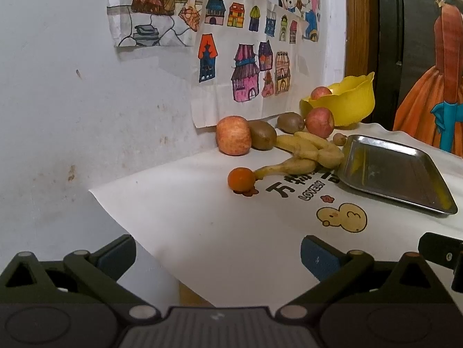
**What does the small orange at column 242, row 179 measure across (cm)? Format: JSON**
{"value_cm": 3.5}

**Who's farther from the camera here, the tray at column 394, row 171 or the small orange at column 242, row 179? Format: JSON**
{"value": "tray"}

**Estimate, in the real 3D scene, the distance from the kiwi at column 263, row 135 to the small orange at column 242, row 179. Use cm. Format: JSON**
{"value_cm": 15.1}

